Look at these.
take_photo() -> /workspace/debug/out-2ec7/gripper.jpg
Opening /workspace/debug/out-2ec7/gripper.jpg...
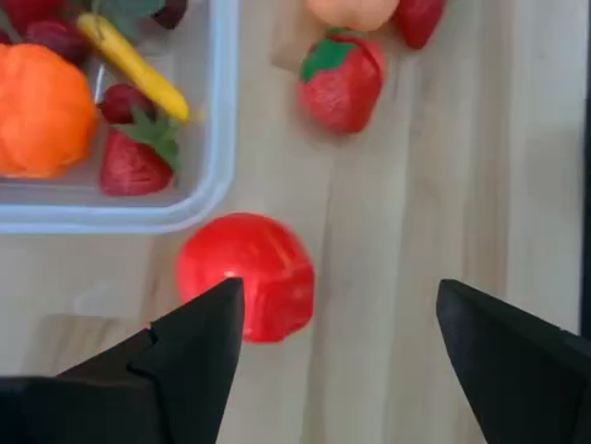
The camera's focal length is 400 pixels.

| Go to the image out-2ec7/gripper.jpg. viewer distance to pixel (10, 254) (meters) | 0.18 |
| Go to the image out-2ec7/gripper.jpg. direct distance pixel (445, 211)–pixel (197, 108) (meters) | 0.16 |
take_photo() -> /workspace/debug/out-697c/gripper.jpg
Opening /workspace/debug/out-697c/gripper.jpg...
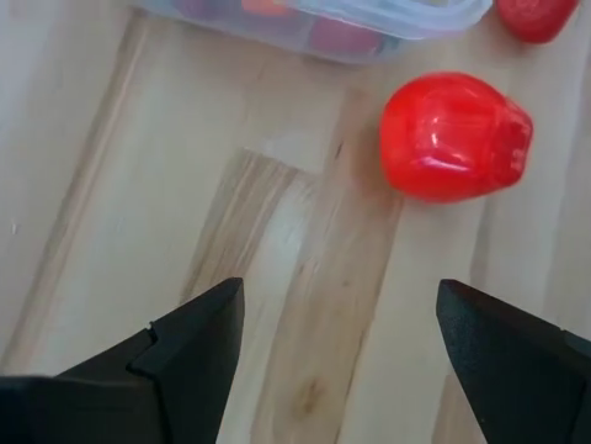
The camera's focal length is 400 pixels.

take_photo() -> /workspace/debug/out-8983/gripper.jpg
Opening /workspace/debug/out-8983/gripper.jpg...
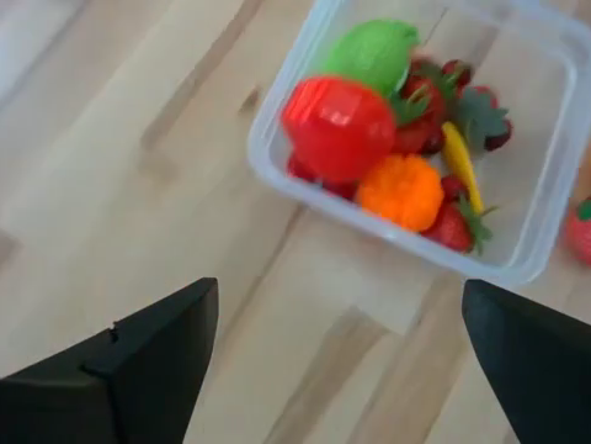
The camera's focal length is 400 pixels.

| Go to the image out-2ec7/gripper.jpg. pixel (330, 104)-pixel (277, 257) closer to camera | pixel (277, 257) |
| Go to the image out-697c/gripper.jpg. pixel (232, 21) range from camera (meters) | 0.18 |
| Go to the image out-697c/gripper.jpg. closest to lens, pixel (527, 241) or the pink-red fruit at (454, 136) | pink-red fruit at (454, 136) |
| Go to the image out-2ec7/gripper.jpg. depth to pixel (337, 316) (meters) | 0.22 |
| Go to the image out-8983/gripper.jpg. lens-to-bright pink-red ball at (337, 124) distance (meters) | 0.21 |
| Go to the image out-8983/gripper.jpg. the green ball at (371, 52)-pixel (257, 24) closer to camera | green ball at (371, 52) |
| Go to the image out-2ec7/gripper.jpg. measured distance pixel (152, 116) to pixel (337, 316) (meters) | 0.14 |
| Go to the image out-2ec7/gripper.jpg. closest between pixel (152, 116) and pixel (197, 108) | pixel (152, 116) |
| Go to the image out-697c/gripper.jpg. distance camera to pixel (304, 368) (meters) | 0.18 |
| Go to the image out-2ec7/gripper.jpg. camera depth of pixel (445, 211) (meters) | 0.24 |
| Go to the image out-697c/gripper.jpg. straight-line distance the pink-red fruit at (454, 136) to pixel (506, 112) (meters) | 0.02 |
